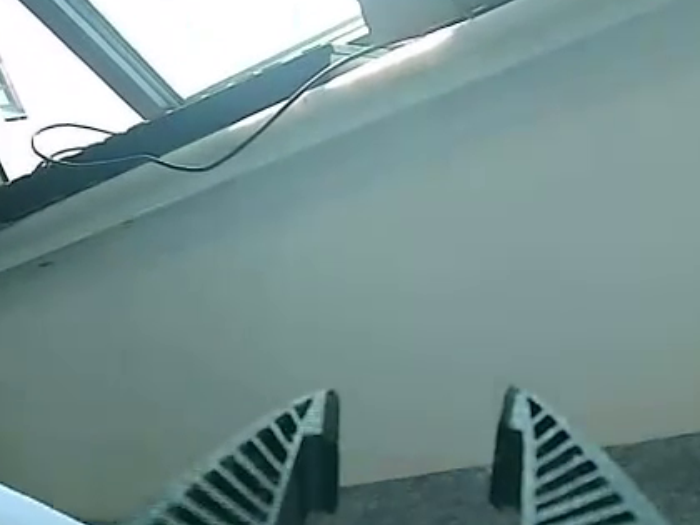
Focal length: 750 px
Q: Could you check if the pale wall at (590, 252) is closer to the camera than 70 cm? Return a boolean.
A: True
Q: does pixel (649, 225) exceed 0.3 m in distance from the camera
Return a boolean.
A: True
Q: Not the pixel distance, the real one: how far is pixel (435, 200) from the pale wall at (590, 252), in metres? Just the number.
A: 0.10
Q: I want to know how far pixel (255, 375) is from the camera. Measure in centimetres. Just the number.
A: 55
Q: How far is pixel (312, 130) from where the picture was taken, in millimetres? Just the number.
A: 435
